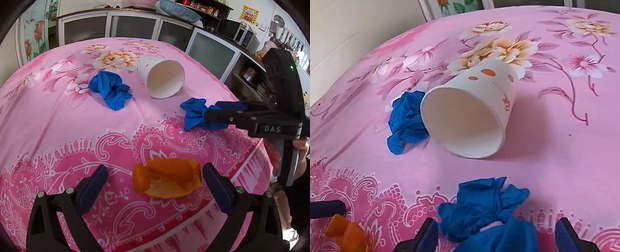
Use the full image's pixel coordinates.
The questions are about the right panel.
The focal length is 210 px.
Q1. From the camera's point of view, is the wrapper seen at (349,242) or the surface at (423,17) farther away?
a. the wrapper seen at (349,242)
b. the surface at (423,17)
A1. b

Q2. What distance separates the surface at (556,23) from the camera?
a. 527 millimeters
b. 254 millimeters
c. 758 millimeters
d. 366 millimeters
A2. d

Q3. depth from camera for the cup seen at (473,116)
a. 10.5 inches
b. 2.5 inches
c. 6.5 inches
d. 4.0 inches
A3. c

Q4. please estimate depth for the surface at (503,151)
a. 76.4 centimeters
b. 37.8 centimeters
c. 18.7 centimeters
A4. c

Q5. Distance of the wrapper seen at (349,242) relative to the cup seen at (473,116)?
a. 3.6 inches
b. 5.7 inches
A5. b

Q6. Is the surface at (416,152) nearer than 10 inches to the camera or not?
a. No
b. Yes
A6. b

